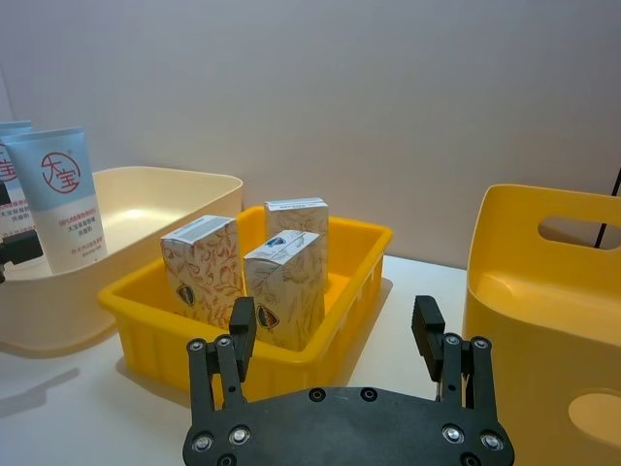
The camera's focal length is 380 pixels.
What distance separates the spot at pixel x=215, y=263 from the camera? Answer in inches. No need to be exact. Roughly 13 inches
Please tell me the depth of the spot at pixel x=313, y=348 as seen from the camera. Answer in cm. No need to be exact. Roughly 24 centimeters
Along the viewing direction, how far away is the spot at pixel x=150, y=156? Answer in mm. Roughly 640 millimeters
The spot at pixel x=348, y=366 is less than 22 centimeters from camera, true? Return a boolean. False
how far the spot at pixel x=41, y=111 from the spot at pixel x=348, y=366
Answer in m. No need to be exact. Roughly 0.74 meters
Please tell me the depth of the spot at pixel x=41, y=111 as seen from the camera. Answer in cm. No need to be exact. Roughly 71 centimeters
